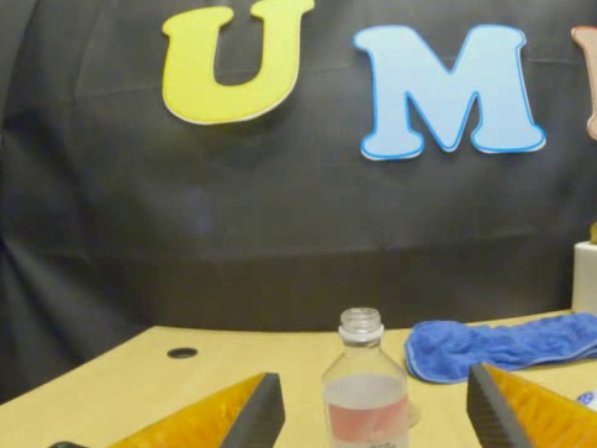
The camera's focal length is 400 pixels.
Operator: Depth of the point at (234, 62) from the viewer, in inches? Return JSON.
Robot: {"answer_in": 30.0}
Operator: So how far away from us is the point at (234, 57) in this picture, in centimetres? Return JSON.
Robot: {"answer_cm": 76.1}
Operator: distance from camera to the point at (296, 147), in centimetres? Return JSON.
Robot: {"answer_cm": 74.4}
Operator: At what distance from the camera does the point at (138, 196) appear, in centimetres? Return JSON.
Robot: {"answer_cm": 80.1}
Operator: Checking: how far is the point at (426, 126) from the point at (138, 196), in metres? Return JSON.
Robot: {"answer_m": 0.615}
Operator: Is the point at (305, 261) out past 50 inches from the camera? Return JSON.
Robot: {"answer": false}
